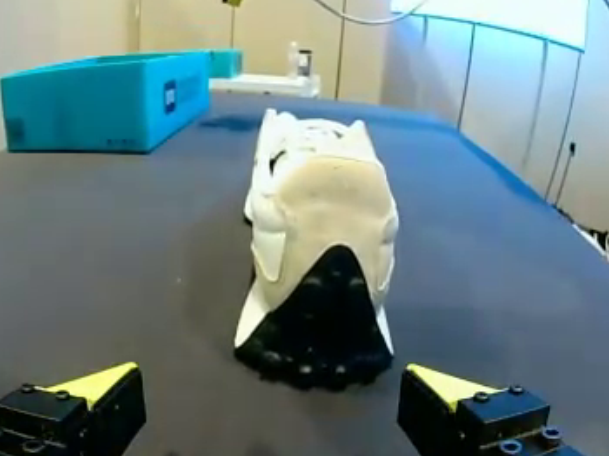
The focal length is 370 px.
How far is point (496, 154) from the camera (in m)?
2.058
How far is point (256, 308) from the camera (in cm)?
20.8
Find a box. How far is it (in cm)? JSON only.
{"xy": [126, 101], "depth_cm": 48.3}
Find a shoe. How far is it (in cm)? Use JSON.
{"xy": [322, 214], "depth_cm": 15.9}
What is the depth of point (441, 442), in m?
0.078
